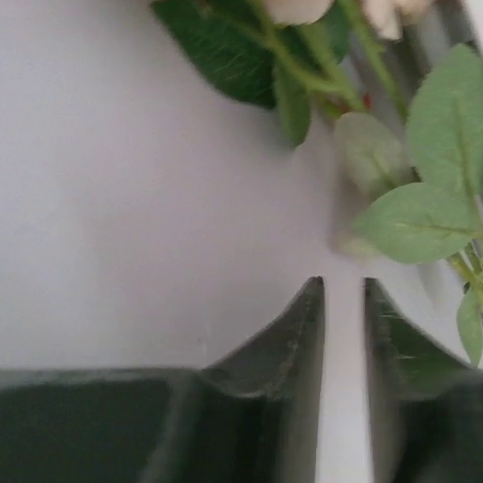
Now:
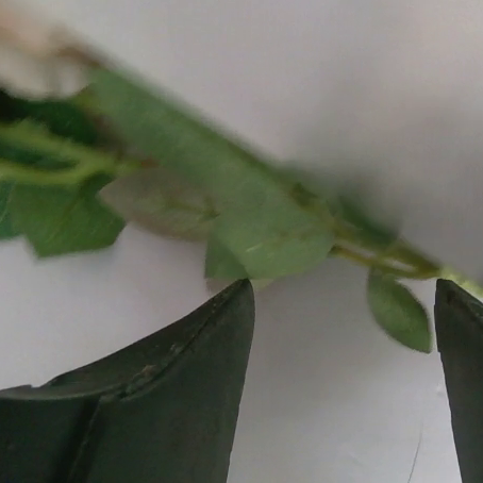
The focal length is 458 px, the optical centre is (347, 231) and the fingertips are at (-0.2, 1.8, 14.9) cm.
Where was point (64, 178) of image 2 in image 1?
[310, 80]
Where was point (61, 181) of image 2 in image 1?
[306, 80]
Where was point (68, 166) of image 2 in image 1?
[320, 74]
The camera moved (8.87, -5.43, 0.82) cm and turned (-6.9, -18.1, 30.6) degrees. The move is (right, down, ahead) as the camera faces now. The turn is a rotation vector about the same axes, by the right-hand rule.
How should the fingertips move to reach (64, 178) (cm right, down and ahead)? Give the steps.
Match in image 1: (310, 80)
Lens distortion: small
Without the rotation = (310, 80) rotated by (6.9, 18.1, -30.6) degrees = (360, 23)
Shift in x = 360 - 64 = 296 px
Pixels from centre = 360 - 347 = 13 px
Depth = (focal length * move right - pixels from centre * move ahead) / shift = (458 * 8.87 - 13 * 0.82) / 296 = (4062.46 - 10.66) / 296 = 4051.8 / 296 = 13.7 cm
Right of the camera = (x - centre x) * depth / focal length = (64 - 347) * 13.7 / 458 = -8.5 cm
Down from the camera = (y - centre y) * depth / focal length = (178 - 231) * 13.7 / 458 = -1.6 cm
From the fingertips = (right, down, depth) - fingertips = (-8.5, -1.6, 13.7) - (-0.2, 1.8, 14.9) = (-8.3, -3.4, -1.2) cm
Between the fingers? no
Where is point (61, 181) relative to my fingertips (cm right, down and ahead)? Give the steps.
Match in image 1: (306, 80)
Lens distortion: small
Without the rotation = (306, 80) rotated by (6.9, 18.1, -30.6) degrees = (357, 25)
Shift in x = 357 - 61 = 296 px
Pixels from centre = 357 - 347 = 10 px
Depth = (focal length * move right - pixels from centre * move ahead) / shift = (458 * 8.87 - 10 * 0.82) / 296 = (4062.46 - 8.2) / 296 = 4054.26 / 296 = 13.7 cm
Right of the camera = (x - centre x) * depth / focal length = (61 - 347) * 13.7 / 458 = -8.6 cm
Down from the camera = (y - centre y) * depth / focal length = (181 - 231) * 13.7 / 458 = -1.5 cm
From the fingertips = (right, down, depth) - fingertips = (-8.6, -1.5, 13.7) - (-0.2, 1.8, 14.9) = (-8.4, -3.3, -1.2) cm
Between the fingers? no
